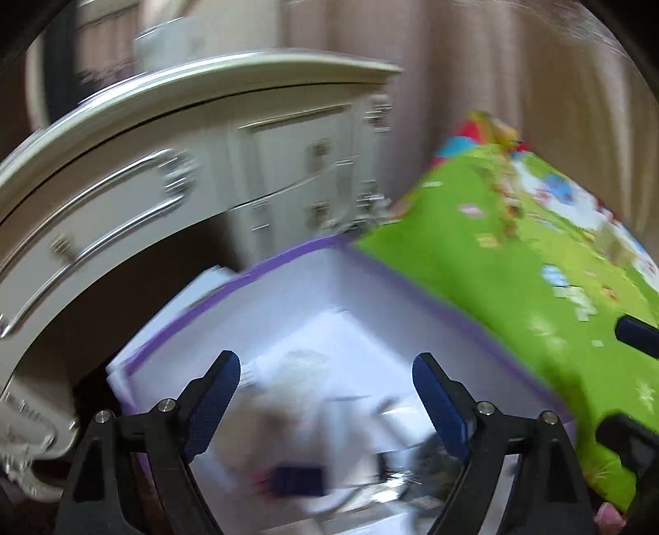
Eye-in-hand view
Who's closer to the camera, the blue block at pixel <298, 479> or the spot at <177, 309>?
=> The blue block at pixel <298, 479>.
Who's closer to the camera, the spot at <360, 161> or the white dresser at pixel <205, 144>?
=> The white dresser at pixel <205, 144>.
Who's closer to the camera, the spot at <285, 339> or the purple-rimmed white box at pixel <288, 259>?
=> The purple-rimmed white box at pixel <288, 259>.
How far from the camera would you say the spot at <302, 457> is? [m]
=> ~0.205 metres.
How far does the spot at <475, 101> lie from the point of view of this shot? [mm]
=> ~404 millimetres.
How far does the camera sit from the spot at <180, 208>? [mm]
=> ~266 millimetres.
